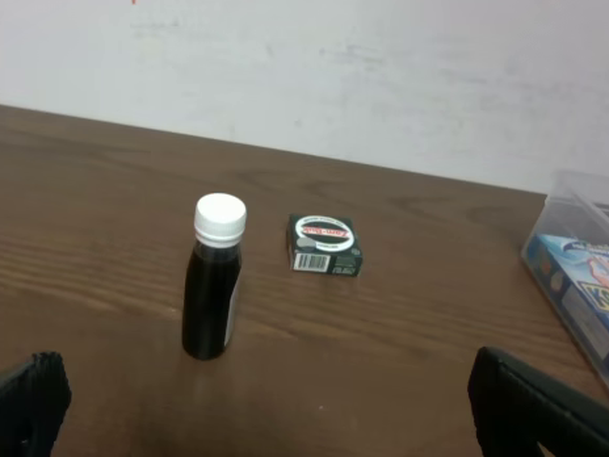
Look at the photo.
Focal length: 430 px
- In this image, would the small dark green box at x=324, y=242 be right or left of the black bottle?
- Right
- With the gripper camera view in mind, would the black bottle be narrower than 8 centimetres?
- Yes
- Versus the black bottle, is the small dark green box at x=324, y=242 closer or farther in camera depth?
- Farther
